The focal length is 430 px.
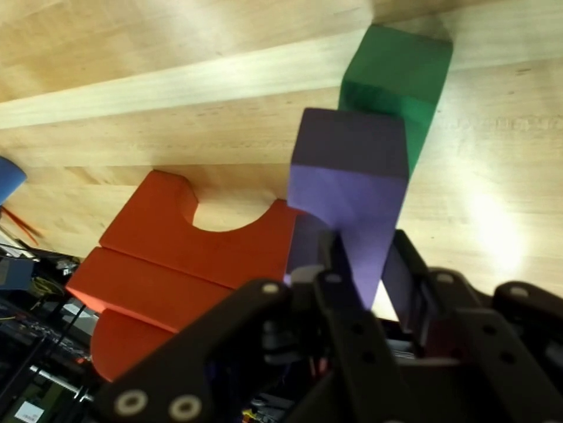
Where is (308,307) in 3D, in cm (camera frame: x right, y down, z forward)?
(0.8, 2.7, 11.9)

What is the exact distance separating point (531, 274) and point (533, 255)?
20mm

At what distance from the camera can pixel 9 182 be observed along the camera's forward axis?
1.525 ft

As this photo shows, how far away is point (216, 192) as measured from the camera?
1.107 feet

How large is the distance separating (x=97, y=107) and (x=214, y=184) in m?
0.10

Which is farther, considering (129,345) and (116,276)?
(116,276)

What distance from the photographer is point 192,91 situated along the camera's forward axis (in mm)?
255

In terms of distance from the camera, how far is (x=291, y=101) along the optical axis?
22.9 centimetres

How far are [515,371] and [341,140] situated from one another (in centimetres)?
8.9

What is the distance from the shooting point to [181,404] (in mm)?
82

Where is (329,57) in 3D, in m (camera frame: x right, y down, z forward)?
(0.022, -0.071, 0.198)

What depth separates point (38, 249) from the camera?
73.0 cm

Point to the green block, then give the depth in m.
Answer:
[399,64], 0.160 m

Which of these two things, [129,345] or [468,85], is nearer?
[468,85]

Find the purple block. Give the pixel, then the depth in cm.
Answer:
(348, 170), 13.7 cm

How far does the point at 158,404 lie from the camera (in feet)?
0.26

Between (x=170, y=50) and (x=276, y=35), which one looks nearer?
(x=276, y=35)

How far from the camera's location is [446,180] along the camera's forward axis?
229 millimetres

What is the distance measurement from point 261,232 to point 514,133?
0.16 meters
